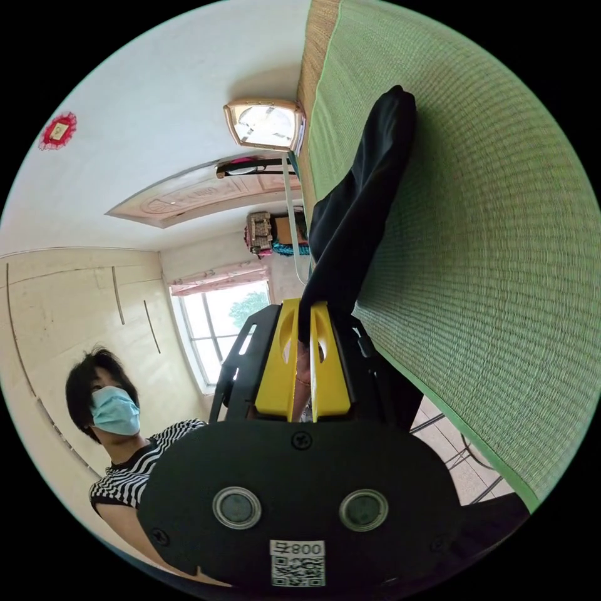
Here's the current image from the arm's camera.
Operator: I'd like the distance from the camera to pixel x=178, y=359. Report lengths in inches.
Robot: About 127.5 inches.
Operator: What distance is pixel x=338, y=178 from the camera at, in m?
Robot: I'd say 0.406 meters.
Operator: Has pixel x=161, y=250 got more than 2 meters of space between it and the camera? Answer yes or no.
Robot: Yes.
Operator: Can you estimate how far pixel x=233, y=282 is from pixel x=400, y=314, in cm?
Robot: Roughly 324.2 centimeters in a straight line.
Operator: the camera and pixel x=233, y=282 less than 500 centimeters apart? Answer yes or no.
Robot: Yes.
